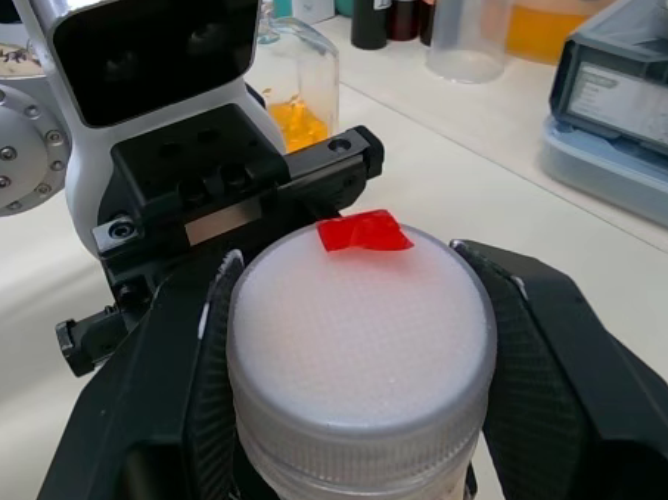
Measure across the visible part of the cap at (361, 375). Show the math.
Real size ≈ 3.4 cm
Endpoints: (230, 373), (489, 377)
Size in the image = √((489 − 230)² + (377 − 373)²) = 259 px
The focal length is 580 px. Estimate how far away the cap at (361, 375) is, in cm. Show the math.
Depth = focal length × real size / size in the image = 580 × 3.4 / 259 = 7.6 cm
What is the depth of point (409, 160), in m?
0.43
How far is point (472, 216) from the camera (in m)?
0.39
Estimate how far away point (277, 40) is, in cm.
32.9
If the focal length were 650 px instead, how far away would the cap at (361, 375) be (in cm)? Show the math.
Depth = focal length × real size / size in the image = 650 × 3.4 / 259 = 8.5 cm
